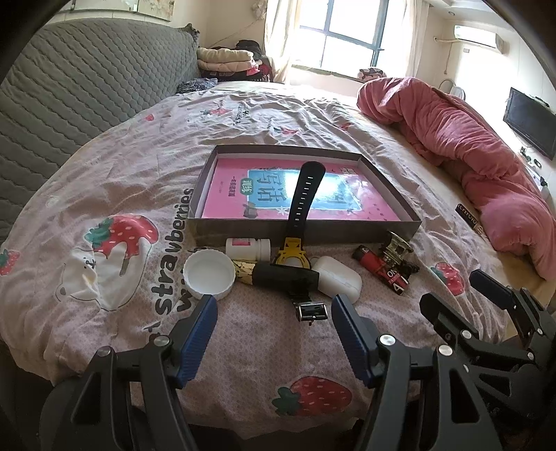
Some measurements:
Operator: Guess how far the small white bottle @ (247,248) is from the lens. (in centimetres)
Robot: Its depth is about 21.7cm.
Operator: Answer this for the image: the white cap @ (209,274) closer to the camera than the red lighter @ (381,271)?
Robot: Yes
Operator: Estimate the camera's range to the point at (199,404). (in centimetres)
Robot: Looks like 13.0cm.
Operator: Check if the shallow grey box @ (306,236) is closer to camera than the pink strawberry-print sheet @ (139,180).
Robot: Yes
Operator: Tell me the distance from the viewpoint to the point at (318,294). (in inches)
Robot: I'd say 8.3in.
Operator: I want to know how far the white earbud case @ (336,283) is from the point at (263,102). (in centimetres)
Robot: Just about 80.3cm.
